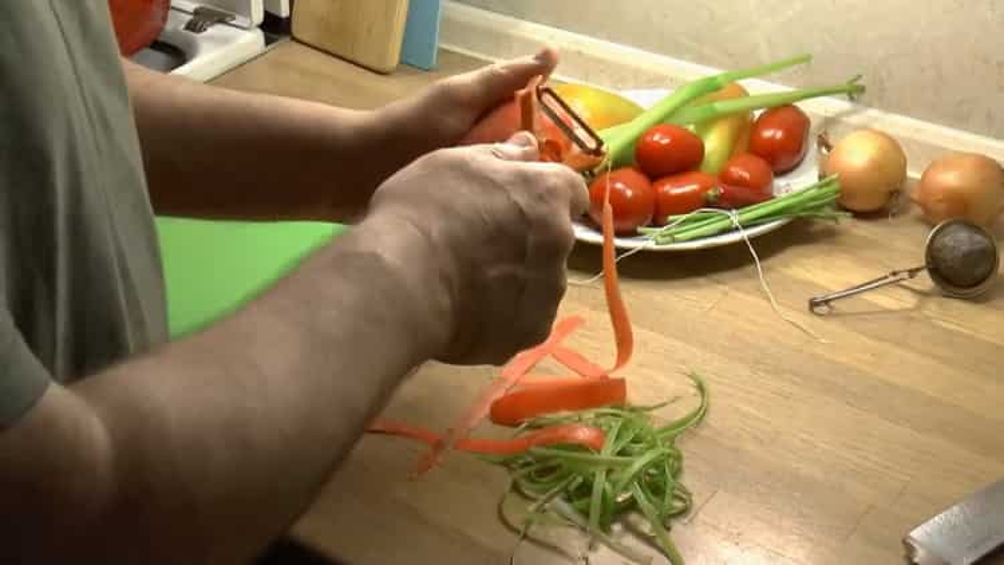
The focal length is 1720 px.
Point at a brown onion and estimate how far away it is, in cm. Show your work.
Pixel: (866, 169)
Endpoints: (854, 131), (880, 209)
Span in pixels = √((880 − 854)² + (209 − 131)²) = 82 px
Real span ≈ 7.4 cm
Depth = focal length × real span / span in pixels = 1720 × 7.4 / 82 = 155.2 cm
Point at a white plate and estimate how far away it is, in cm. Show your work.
Pixel: (718, 240)
Endpoints: (573, 224), (817, 178)
Span in pixels = √((817 − 573)² + (224 − 178)²) = 248 px
Real span ≈ 23.1 cm
Depth = focal length × real span / span in pixels = 1720 × 23.1 / 248 = 160.2 cm
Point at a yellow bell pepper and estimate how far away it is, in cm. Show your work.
Pixel: (723, 130)
Endpoints: (714, 174), (735, 83)
Span in pixels = √((735 − 714)² + (174 − 83)²) = 93 px
Real span ≈ 8.8 cm
Depth = focal length × real span / span in pixels = 1720 × 8.8 / 93 = 162.8 cm
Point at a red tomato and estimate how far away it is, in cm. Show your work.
Pixel: (668, 150)
Endpoints: (635, 154), (703, 146)
Span in pixels = √((703 − 635)² + (154 − 146)²) = 68 px
Real span ≈ 6.2 cm
Depth = focal length × real span / span in pixels = 1720 × 6.2 / 68 = 156.8 cm
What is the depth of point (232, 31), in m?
1.841
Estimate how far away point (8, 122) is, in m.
1.018
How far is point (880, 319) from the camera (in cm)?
144.6
